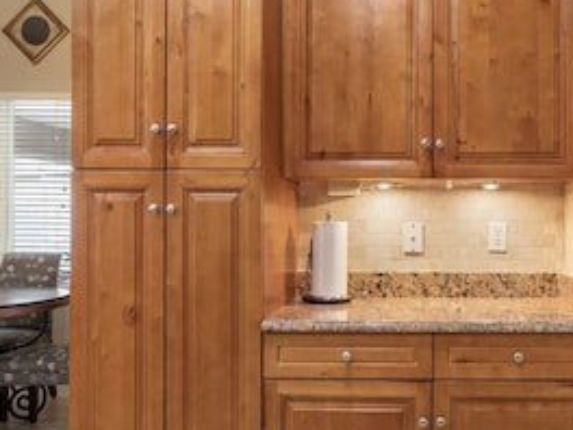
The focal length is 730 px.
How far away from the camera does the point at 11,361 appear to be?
4.43 m

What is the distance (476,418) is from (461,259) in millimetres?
831

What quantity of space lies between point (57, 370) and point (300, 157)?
8.16 feet

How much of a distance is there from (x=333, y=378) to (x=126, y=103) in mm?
1163

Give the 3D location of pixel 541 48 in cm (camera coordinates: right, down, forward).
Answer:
(94, -61, 257)

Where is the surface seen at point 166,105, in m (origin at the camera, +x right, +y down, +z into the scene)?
(-0.39, -0.37, 2.55)

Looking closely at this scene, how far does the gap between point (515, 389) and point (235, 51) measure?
57.8 inches

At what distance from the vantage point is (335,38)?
2708 mm

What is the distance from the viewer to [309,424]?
245cm

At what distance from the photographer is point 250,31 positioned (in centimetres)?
250

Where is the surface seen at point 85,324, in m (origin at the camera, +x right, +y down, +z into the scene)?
(-0.66, 0.37, 2.58)

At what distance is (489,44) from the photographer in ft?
8.54

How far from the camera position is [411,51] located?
266cm

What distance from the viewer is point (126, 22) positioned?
8.47ft

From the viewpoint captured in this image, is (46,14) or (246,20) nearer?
(246,20)

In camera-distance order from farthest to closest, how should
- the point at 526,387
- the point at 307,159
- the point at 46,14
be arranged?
1. the point at 46,14
2. the point at 307,159
3. the point at 526,387

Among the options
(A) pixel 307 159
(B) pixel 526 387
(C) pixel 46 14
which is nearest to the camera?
(B) pixel 526 387

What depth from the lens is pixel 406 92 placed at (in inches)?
105

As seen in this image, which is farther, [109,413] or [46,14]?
[46,14]

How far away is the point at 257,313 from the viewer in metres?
2.48

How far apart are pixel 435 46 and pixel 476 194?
2.28 ft

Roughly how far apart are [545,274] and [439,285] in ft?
1.47
